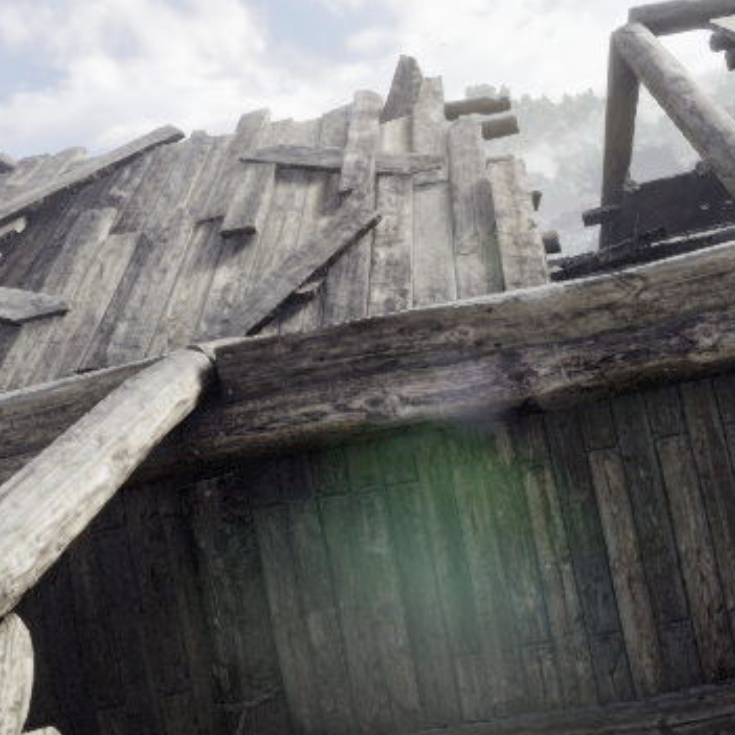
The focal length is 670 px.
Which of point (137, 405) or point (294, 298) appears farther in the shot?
point (294, 298)

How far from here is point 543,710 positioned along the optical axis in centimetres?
471

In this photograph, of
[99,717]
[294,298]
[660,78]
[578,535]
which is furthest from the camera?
[660,78]

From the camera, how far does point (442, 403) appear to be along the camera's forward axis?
456 centimetres

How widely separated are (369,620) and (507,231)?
11.2ft

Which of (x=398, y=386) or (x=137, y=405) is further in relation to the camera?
(x=398, y=386)

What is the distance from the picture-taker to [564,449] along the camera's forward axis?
4.55m

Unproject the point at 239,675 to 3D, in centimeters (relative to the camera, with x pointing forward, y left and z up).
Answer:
(503, 83, -210)

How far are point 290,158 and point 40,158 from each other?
3852 mm

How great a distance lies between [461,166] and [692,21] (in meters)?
4.26

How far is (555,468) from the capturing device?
457cm

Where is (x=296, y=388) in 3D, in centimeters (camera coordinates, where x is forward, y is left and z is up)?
(482, 46, -13)

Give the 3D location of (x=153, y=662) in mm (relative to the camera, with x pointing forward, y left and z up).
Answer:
(5251, 1448, -2063)

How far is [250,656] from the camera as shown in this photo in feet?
16.4

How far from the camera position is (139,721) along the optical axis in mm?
5324

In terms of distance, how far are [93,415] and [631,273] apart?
3.39m

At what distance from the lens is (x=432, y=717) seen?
192 inches

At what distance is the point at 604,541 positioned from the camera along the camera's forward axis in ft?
14.9

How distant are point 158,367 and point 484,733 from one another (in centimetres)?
335

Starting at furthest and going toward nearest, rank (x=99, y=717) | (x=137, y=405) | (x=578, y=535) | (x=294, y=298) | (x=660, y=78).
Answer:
(x=660, y=78), (x=294, y=298), (x=99, y=717), (x=578, y=535), (x=137, y=405)

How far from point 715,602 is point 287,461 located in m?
3.11

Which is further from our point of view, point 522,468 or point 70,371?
point 70,371

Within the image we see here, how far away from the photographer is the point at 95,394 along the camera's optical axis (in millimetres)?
5142
